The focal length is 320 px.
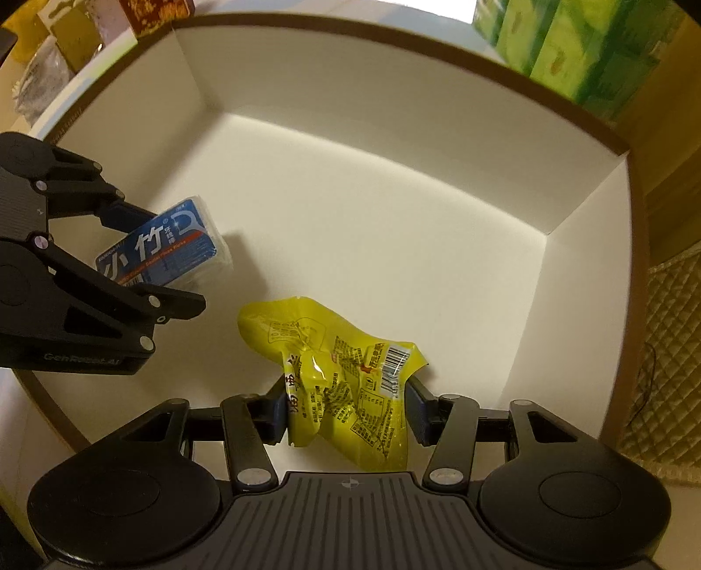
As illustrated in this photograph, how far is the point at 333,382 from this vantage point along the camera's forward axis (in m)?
0.125

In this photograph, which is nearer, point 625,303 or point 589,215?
point 625,303

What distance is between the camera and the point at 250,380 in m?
0.197

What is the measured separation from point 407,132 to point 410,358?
157 mm

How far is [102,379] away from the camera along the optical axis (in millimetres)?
195

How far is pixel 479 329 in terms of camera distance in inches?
8.00

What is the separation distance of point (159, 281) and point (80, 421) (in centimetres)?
15.8

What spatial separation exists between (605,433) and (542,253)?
168 mm

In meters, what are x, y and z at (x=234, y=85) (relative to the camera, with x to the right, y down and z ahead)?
(-0.096, -0.183, 0.219)

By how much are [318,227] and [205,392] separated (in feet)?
0.446

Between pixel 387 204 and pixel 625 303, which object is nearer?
pixel 625 303

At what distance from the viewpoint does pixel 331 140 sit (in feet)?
0.801

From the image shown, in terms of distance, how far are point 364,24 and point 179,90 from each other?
0.600ft

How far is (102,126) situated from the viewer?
0.547ft

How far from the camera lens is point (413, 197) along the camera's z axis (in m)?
0.230

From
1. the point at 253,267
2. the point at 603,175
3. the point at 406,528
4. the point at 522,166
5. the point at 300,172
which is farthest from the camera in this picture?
the point at 300,172

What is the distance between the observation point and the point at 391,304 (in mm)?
209

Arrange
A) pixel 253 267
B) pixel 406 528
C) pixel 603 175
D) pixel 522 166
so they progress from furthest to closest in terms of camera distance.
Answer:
pixel 253 267
pixel 522 166
pixel 603 175
pixel 406 528

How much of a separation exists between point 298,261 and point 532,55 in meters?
0.343

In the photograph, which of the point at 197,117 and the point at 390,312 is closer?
the point at 390,312

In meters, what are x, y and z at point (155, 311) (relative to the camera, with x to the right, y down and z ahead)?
(-0.088, 0.003, 0.131)

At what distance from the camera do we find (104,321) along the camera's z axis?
0.315 ft

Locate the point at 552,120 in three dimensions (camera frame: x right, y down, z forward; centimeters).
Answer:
(11.2, -10.1, 13.4)
